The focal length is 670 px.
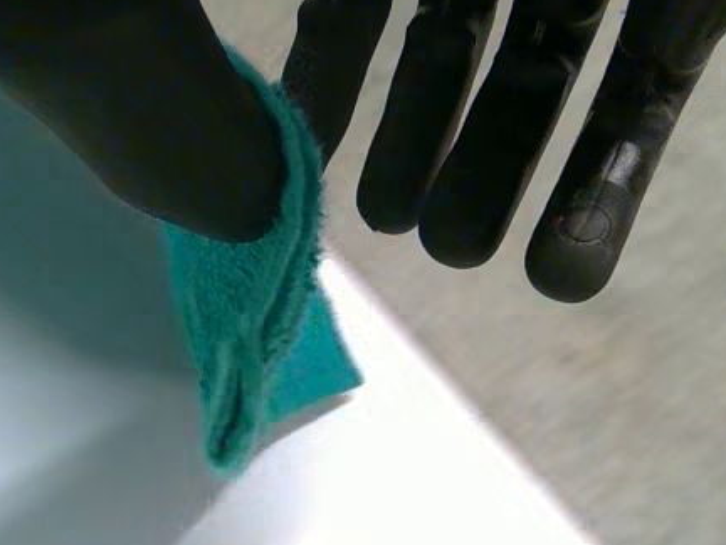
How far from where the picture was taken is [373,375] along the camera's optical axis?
0.575 m

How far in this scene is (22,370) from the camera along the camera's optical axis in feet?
1.182

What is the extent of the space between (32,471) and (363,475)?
232 mm

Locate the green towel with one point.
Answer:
(254, 322)

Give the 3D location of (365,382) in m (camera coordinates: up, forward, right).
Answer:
(-0.093, 0.560, 0.002)

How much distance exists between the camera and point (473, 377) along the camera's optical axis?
2.106 feet

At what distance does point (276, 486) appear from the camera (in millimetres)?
425

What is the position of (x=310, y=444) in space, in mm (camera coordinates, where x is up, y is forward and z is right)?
(-123, 470, -38)

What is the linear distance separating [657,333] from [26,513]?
1.644 feet

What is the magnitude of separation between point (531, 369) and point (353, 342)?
17.3cm

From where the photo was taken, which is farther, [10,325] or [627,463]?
[627,463]

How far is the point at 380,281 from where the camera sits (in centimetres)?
65.8

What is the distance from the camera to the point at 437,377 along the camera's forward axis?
64.0 centimetres

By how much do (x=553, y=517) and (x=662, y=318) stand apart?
209 mm

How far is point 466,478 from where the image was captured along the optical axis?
56.0 centimetres

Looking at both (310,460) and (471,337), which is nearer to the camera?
(310,460)

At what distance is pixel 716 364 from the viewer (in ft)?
1.857

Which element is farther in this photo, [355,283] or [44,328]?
[355,283]
